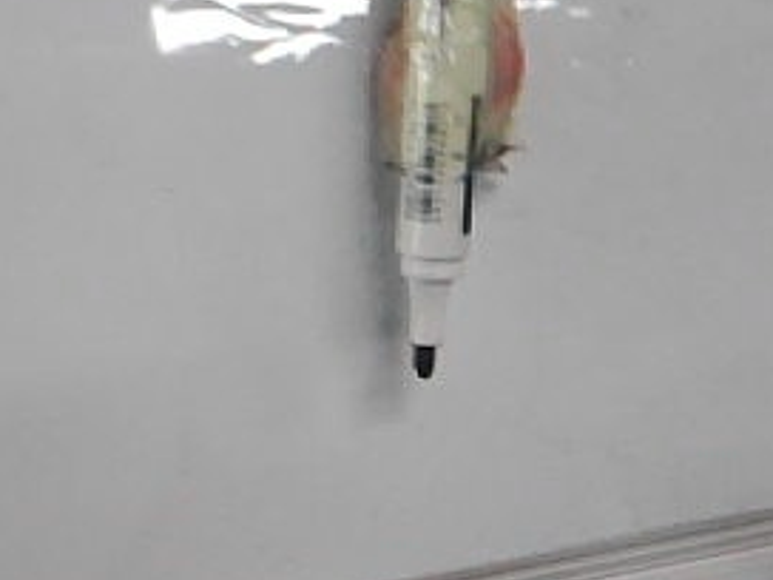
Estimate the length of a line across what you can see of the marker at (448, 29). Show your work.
Physical size ≈ 1.7 cm
Edge pixels: (404, 25), (492, 33)
Size in pixels = √((492 - 404)² + (33 - 25)²) = 88 px
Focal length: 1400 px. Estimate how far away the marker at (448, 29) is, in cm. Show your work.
Distance from the camera = focal length · physical size / size in pixels = 1400 · 1.7 / 88 = 27.0 cm
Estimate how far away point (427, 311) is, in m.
0.28
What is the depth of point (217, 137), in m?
0.29
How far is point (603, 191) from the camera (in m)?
0.30
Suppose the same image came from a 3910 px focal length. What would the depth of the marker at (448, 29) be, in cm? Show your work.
Distance from the camera = focal length · physical size / size in pixels = 3910 · 1.7 / 88 = 75.5 cm
